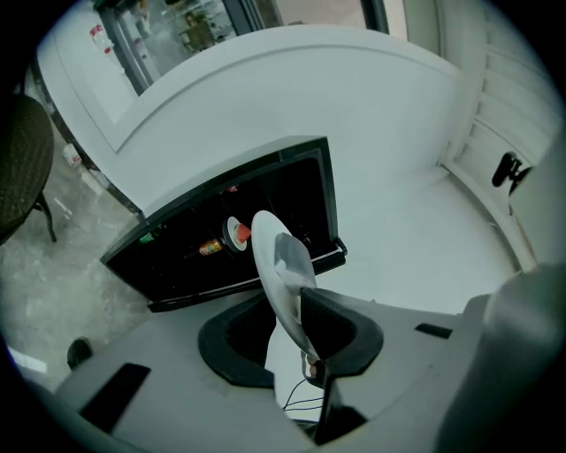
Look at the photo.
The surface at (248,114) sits 17 inches from the camera.
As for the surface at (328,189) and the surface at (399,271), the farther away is the surface at (399,271).
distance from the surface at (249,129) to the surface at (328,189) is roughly 17 inches
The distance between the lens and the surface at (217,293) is 18 inches.
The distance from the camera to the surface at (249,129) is 18 inches.
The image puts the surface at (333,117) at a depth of 20 inches.
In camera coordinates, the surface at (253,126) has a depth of 18 inches.
